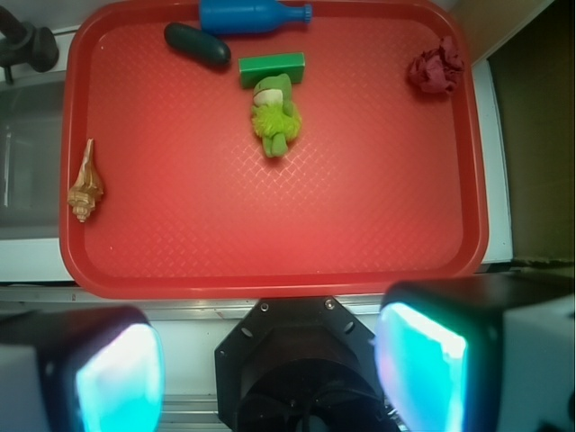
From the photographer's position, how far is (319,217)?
0.294 m

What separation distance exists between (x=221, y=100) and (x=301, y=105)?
0.268ft

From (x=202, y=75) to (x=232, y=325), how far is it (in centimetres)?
25.4

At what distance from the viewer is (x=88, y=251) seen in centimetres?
28.5

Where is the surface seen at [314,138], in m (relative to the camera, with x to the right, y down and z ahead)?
(0.041, -0.083, 0.299)

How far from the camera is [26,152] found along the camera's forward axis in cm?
29.2

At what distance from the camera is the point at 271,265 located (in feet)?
0.951

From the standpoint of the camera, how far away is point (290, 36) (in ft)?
1.002

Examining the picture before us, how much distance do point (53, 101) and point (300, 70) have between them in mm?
260

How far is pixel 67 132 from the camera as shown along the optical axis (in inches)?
10.93

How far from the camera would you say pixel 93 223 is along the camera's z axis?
0.287 meters

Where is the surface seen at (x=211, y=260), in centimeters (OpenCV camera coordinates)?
(-6.1, 3.9, 28.9)

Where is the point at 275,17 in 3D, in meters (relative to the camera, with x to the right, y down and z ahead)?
(0.002, -0.202, 0.287)

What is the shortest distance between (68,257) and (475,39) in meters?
0.457

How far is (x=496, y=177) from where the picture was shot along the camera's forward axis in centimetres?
30.6

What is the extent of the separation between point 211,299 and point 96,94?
24.2 cm

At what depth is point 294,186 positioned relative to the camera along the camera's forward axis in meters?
0.295

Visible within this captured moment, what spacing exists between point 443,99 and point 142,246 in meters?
0.345
